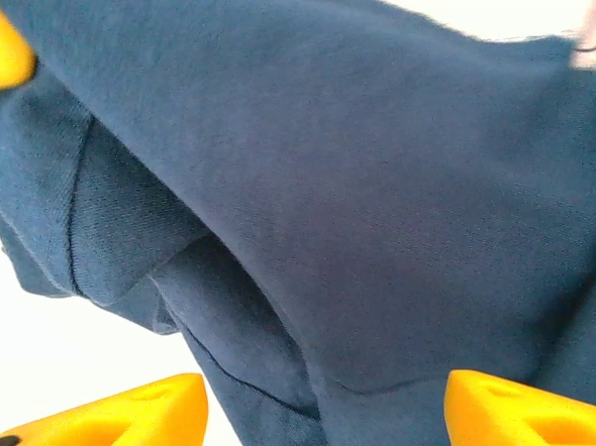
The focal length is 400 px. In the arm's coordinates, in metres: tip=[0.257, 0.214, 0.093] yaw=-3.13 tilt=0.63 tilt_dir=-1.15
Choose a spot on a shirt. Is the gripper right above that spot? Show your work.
Shirt: at (354, 182)
Where the gripper would land: (356, 364)
Offset right in the picture ≈ 0.005 m
Offset up in the picture ≈ 0.054 m
Picture right, in the arm's axes = (cos(yaw), sin(yaw)) = (cos(-3.13), sin(-3.13)) = (-1.000, -0.012)
Picture up, in the arm's axes = (-sin(yaw), cos(yaw)) = (0.012, -1.000)
Move = offset right × picture right + offset up × picture up = 0.005 × (-1.000, -0.012) + 0.054 × (0.012, -1.000) = (-0.004, -0.054) m
Target = tip + move = (0.257, 0.214) + (-0.004, -0.054) = (0.253, 0.160) m
Distance to move = √((-0.004)² + (-0.054)²) = 0.054 m
Lined up (within 0.02 m)? 0.054 ≥ 0.02, so no
